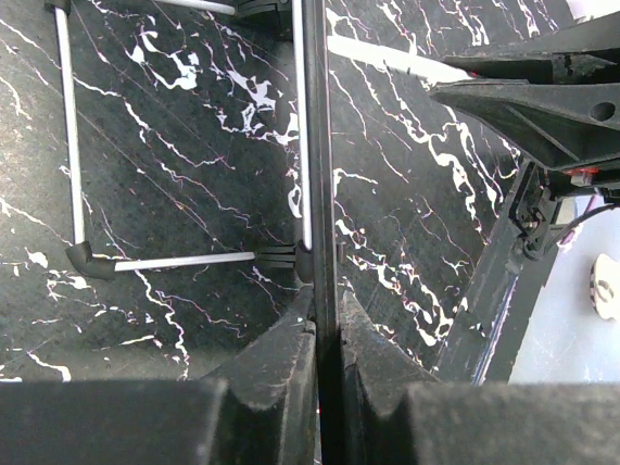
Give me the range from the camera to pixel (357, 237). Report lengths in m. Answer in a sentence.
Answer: Pixel (357, 237) appears at a camera distance of 0.370 m.
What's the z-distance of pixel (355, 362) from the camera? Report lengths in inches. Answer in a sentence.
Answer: Seen from the camera, pixel (355, 362) lies at a depth of 3.4 in.
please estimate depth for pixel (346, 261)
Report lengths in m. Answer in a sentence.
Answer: The distance from the camera to pixel (346, 261) is 0.362 m.
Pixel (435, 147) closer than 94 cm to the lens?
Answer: yes
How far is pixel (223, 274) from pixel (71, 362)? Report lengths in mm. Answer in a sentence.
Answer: distance from pixel (223, 274) to pixel (71, 362) is roughly 96 mm
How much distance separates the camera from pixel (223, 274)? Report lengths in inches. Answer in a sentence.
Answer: The range from the camera to pixel (223, 274) is 11.7 in.
